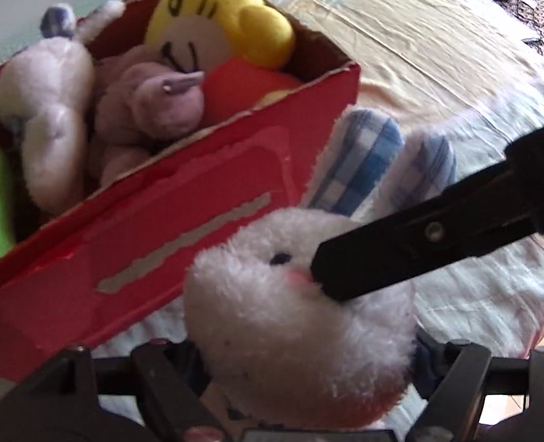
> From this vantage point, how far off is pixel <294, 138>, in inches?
I'd say 8.4 in.
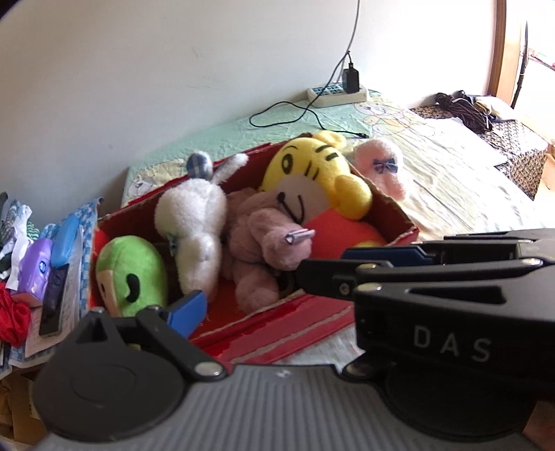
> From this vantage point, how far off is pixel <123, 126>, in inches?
I'd say 21.1 in.
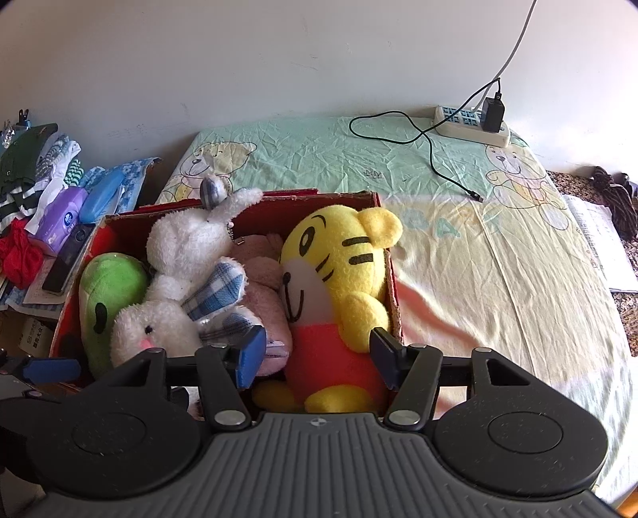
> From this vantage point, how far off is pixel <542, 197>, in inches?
I'd say 16.8 in.
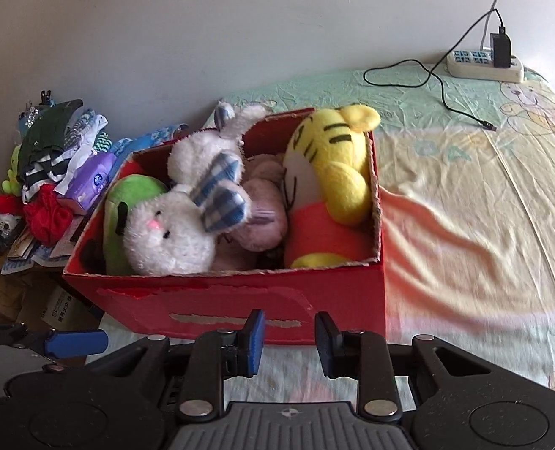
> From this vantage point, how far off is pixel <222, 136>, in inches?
I'd say 11.9 in.
